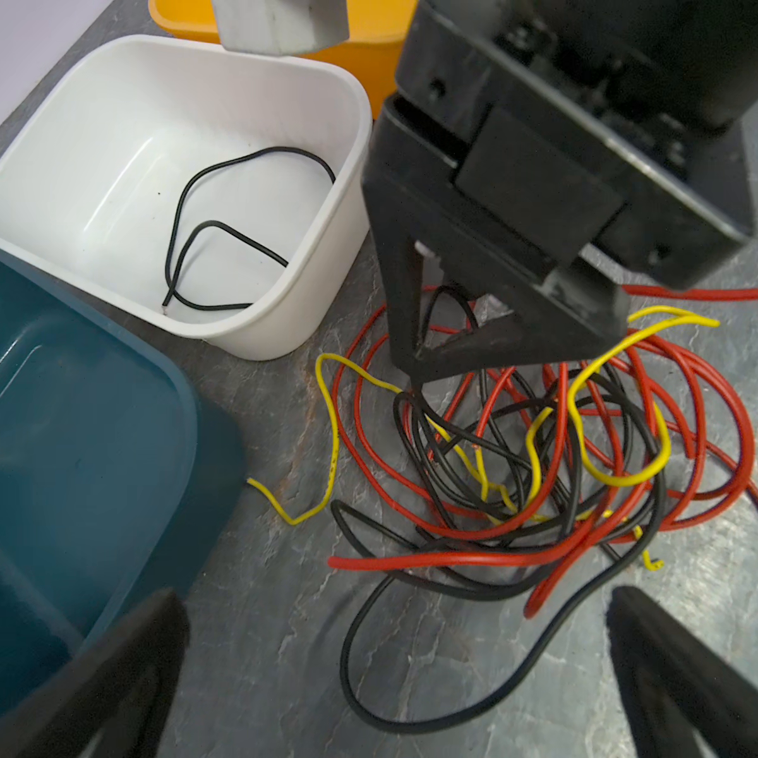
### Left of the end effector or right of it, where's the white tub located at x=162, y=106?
I'd say left.

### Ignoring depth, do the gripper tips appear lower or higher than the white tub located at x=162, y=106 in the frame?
The gripper tips are lower in the frame.

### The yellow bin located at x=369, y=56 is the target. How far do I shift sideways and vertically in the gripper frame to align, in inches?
You'd move 0.3 inches left and 5.1 inches up.

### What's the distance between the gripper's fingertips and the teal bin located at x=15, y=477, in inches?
roughly 11.7 inches

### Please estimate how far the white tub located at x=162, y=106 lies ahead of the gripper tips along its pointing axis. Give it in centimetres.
Something like 31.7 centimetres.

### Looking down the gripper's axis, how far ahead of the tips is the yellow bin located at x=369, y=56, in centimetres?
Around 23.5 centimetres forward.

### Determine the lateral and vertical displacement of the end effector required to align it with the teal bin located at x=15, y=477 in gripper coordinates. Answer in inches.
The gripper should go 9.3 inches left and 3.6 inches down.

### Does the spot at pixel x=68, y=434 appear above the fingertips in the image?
Yes.

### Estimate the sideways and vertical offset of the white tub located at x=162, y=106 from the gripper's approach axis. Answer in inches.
It's 6.6 inches left and 4.4 inches up.

